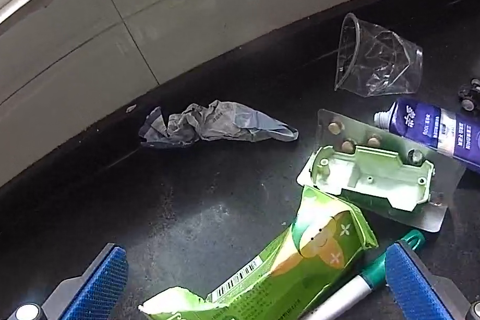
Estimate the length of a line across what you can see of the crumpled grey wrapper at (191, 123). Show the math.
Actual span ≈ 11.7 cm
Edges: (140, 127), (277, 119)
Apparent span = √((277 − 140)² + (127 − 119)²) = 137 px
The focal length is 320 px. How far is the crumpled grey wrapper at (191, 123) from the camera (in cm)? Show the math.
Distance = focal length × actual span ÷ apparent span = 320 × 11.7 ÷ 137 = 27.3 cm
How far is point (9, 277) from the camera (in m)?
0.24
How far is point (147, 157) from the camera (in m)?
0.29
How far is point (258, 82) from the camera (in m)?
0.30
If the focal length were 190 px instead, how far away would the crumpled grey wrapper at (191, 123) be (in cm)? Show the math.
Distance = focal length × actual span ÷ apparent span = 190 × 11.7 ÷ 137 = 16.2 cm
